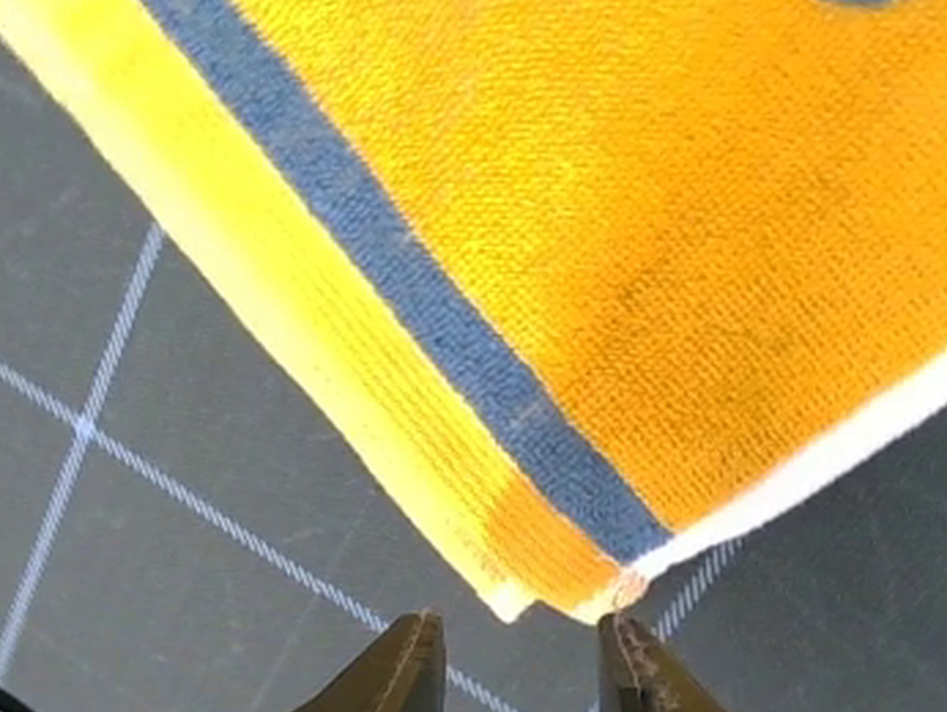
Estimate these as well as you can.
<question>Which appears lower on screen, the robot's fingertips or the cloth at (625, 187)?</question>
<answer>the robot's fingertips</answer>
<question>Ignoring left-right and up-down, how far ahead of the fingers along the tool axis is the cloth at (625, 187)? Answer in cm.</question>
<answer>4.9 cm</answer>
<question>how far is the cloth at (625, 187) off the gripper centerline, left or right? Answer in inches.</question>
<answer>right by 0.6 in</answer>
